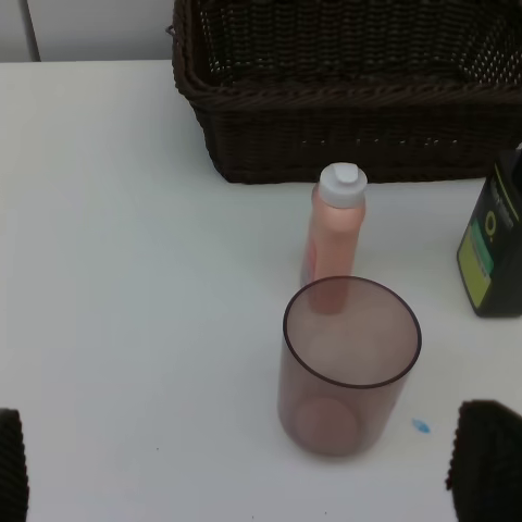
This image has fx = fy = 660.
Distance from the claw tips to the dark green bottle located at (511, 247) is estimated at 33.2 centimeters.
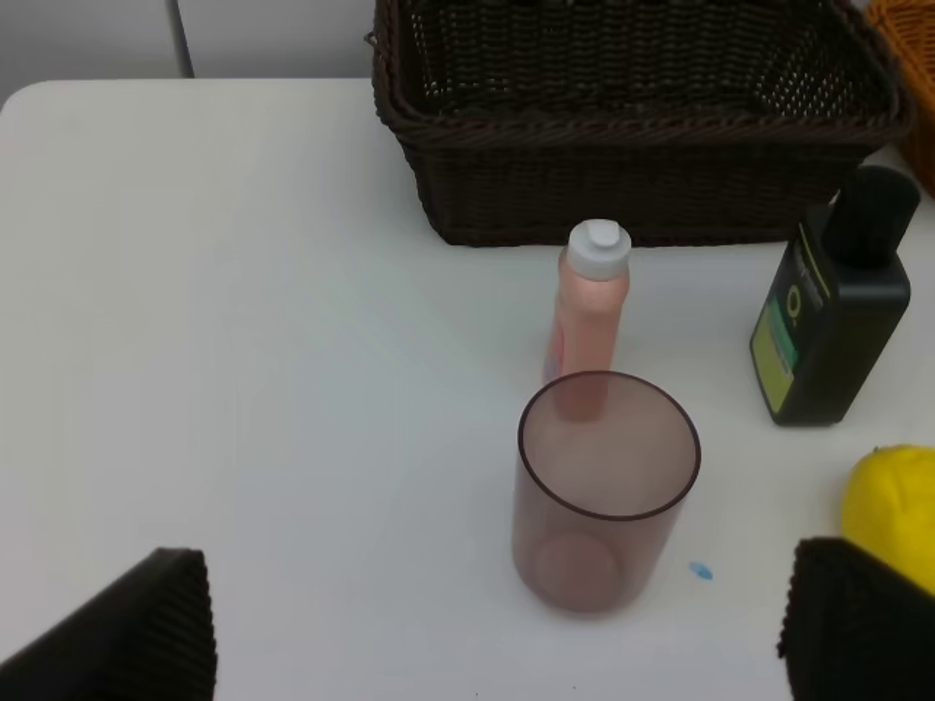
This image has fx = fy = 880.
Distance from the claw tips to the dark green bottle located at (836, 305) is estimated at 31.7 centimeters.
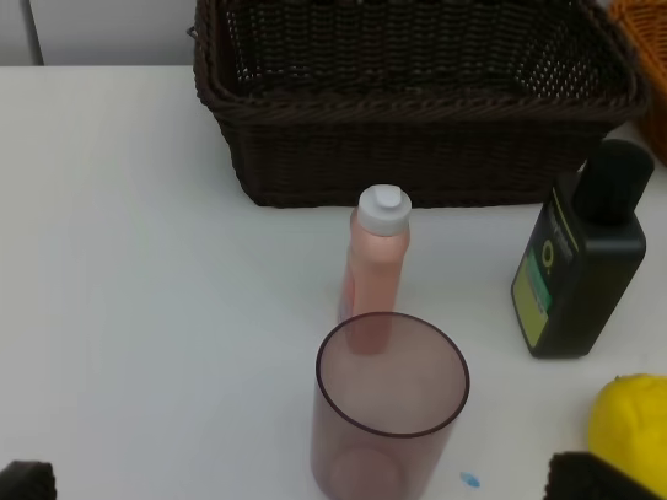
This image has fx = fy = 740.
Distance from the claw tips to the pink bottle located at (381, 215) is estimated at 27.7 centimeters.
